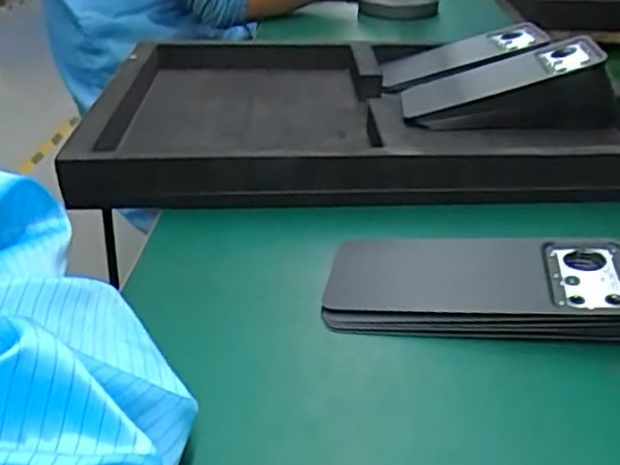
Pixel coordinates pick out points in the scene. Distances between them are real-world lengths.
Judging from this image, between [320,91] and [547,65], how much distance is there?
0.222 m

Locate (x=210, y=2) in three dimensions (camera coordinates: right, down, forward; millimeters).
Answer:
(-130, -304, 903)

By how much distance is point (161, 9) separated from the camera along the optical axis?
937mm

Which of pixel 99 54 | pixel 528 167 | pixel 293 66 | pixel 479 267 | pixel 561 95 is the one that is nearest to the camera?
pixel 479 267

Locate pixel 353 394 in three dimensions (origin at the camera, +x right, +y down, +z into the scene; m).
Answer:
(0.019, 0.072, 0.298)

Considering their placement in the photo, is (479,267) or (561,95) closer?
(479,267)

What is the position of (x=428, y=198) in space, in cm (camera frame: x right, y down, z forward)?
(8.0, -2.3, 45.1)

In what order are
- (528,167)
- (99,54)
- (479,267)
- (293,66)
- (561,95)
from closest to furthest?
(479,267) < (528,167) < (561,95) < (293,66) < (99,54)

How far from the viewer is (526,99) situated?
0.515m

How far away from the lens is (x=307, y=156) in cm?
43.9

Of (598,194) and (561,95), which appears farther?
(561,95)

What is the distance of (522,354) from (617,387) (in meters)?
0.044

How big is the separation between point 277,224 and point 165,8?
1.996 ft

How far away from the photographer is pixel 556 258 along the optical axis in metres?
0.364

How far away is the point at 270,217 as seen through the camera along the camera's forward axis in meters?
0.440

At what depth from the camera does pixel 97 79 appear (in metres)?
0.987

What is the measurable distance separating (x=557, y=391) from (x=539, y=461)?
0.142ft

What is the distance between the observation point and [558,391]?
298 millimetres

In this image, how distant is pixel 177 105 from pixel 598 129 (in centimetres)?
36.1

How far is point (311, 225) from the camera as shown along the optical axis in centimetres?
43.0

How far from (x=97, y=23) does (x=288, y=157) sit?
62.3cm

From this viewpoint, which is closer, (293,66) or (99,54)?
(293,66)

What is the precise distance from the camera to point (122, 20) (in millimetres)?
934
